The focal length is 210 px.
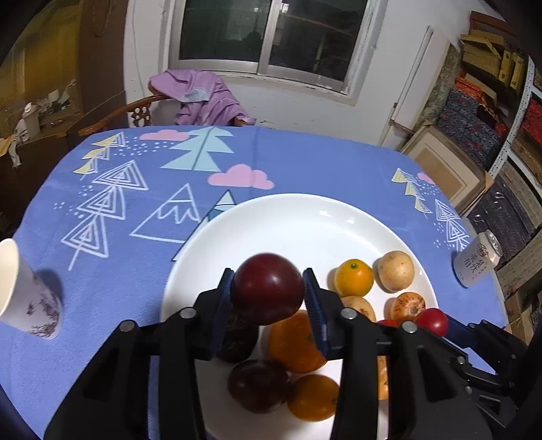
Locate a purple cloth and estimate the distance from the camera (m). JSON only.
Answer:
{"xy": [200, 98], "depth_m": 0.707}

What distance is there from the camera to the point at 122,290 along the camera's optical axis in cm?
15.1

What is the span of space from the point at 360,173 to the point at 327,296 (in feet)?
1.054

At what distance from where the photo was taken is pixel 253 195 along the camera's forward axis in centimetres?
25.9

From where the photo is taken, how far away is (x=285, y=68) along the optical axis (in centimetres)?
97.1

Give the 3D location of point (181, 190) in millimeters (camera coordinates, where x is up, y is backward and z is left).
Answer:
(41, -244, 108)

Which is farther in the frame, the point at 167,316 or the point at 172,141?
the point at 172,141

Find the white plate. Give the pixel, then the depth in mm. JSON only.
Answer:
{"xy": [288, 220], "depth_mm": 218}

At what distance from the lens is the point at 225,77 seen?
927 mm

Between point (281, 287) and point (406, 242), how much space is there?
0.846ft

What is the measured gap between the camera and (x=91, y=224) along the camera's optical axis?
0.184m

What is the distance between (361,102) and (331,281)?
127.5 cm

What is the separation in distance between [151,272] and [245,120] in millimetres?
594

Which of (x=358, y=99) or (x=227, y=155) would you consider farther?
(x=358, y=99)

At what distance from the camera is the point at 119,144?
0.291 metres

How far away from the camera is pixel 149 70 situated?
772mm

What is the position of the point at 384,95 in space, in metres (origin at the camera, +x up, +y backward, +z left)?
(0.807, -0.980, -0.735)

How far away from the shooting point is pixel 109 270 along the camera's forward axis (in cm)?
15.8

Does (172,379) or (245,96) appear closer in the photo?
(172,379)

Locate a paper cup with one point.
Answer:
(24, 291)

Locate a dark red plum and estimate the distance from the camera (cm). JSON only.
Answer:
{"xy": [268, 288], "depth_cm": 9.2}
